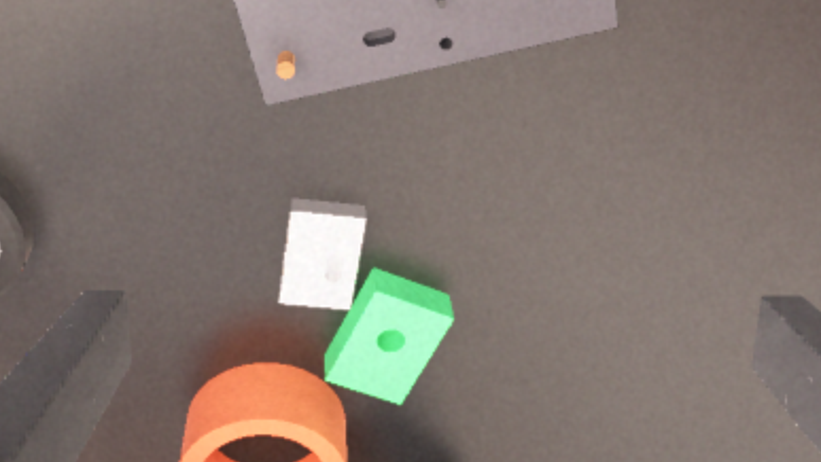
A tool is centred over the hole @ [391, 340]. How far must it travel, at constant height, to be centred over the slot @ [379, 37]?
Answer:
179 millimetres
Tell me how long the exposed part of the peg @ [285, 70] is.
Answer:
15 millimetres
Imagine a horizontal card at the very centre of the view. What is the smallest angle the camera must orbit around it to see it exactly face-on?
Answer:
32°
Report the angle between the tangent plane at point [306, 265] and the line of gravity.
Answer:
90°
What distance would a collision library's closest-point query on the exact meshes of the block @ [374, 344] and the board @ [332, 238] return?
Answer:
5 millimetres
